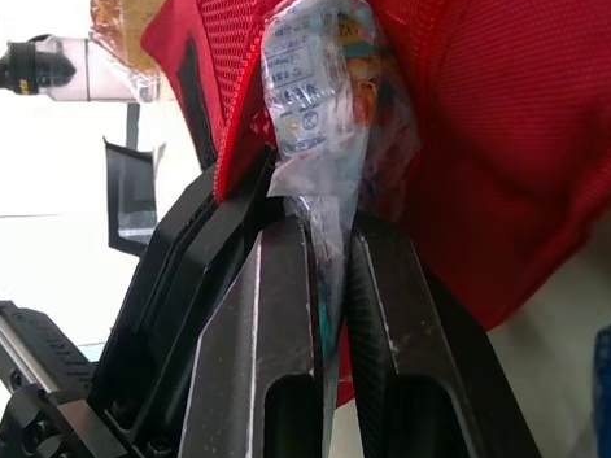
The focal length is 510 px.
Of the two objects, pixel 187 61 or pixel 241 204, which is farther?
pixel 187 61

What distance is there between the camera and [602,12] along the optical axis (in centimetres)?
6.4

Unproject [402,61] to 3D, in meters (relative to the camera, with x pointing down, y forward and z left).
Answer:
(-0.031, 0.094, -0.018)

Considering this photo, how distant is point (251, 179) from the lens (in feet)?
0.324

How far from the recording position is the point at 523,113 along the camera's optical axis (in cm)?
7.7

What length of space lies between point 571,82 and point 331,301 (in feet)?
0.148

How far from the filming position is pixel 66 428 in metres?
0.101

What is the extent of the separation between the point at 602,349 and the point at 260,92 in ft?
0.233

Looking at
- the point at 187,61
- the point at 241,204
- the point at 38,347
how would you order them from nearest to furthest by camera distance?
the point at 241,204
the point at 38,347
the point at 187,61

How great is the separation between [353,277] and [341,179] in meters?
0.015

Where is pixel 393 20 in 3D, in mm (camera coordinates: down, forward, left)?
(-38, 91, -16)

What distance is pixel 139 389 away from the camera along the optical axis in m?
0.107

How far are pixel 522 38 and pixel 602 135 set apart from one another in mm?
18

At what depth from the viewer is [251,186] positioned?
98 mm

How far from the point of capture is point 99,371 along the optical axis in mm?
109

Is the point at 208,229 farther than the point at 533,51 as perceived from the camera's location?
Yes

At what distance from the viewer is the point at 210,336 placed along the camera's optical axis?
0.065 metres
